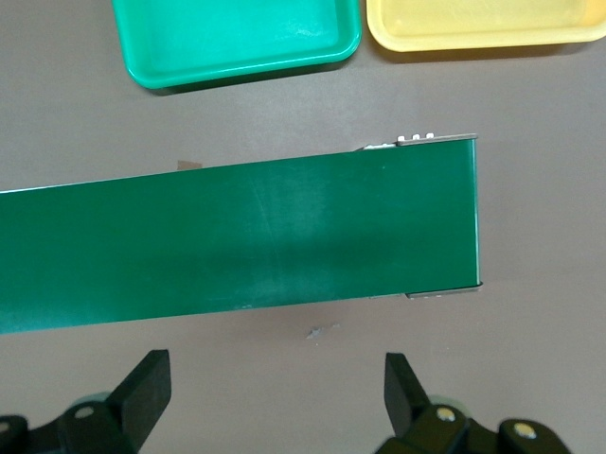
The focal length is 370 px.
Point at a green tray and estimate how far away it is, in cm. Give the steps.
Pixel: (238, 32)
Edge pixels: (120, 44), (358, 44)
Apparent size = 358 − 120 = 238 px
True size ≈ 25.0 cm
Distance from the camera = focal length × true size / apparent size = 370 × 25.0 / 238 = 38.9 cm
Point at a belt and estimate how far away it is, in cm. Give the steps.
Pixel: (238, 241)
Edge pixels: (231, 165), (245, 308)
Apparent size = √((245 − 231)² + (308 − 165)²) = 144 px
True size ≈ 14.6 cm
Distance from the camera = focal length × true size / apparent size = 370 × 14.6 / 144 = 37.5 cm
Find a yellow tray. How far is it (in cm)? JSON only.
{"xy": [473, 23], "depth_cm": 39.7}
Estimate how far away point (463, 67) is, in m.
0.407
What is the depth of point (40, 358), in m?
0.470
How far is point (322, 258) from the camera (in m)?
0.372
